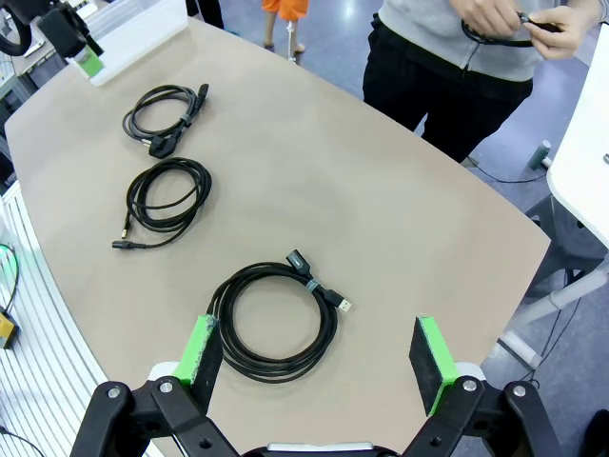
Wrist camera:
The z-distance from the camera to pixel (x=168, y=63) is 67.9 cm.
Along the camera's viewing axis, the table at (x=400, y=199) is 48.5 cm out.
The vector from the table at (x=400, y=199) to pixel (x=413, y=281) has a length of 12.3 cm.
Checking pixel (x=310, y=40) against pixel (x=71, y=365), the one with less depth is pixel (x=71, y=365).
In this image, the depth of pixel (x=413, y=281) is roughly 43.4 cm.
